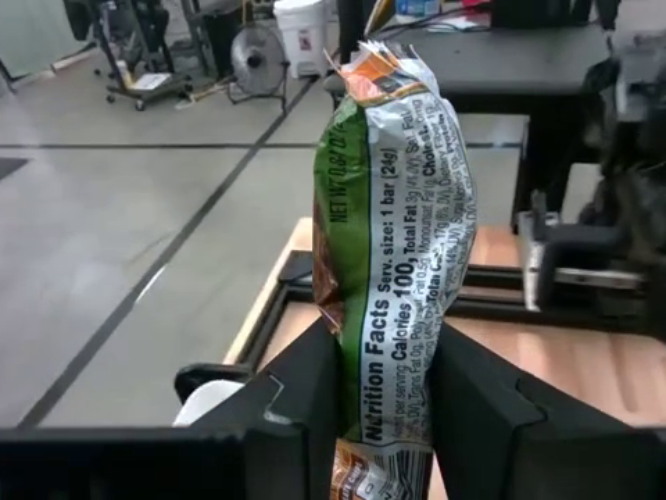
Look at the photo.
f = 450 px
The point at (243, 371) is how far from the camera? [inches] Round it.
18 inches

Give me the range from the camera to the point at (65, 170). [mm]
2986 millimeters

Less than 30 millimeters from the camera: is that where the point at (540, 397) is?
no

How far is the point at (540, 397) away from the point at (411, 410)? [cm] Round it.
3 centimeters

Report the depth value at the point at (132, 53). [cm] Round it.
378 centimeters

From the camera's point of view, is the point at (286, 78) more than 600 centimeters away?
no

